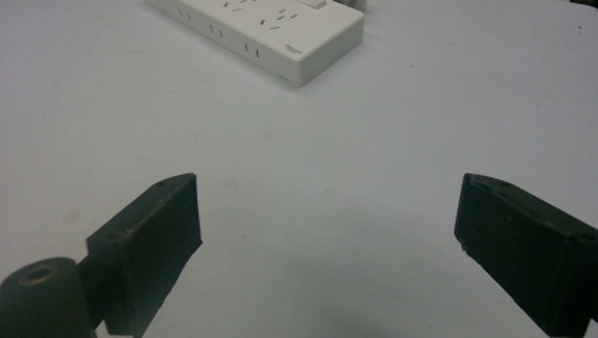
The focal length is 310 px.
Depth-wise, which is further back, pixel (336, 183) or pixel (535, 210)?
pixel (336, 183)

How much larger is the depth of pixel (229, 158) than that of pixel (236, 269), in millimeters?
42 mm

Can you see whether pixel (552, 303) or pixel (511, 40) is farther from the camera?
pixel (511, 40)

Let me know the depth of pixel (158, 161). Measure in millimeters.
192 mm

